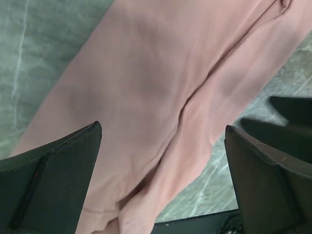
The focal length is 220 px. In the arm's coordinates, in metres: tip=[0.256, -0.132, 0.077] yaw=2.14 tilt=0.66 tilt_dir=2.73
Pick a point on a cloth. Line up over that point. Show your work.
Cloth: pixel (161, 80)
Going straight down, the gripper lands at: (124, 90)
Offset right in the picture ≈ 0.039 m
Offset up in the picture ≈ 0.003 m
Picture right, in the arm's axes = (cos(yaw), sin(yaw)) = (cos(2.14), sin(2.14)) = (-0.539, 0.842)
Picture up, in the arm's axes = (-sin(yaw), cos(yaw)) = (-0.842, -0.539)
Move = offset right * picture right + offset up * picture up = 0.039 * (-0.539, 0.842) + 0.003 * (-0.842, -0.539) = (-0.024, 0.031) m
Goal = tip + move = (0.256, -0.132) + (-0.024, 0.031) = (0.232, -0.101) m
Length of the move = sqrt((-0.024)^2 + 0.031^2) = 0.039 m
Lined up to begin with (within 0.02 m)? 0.039 >= 0.02, so no
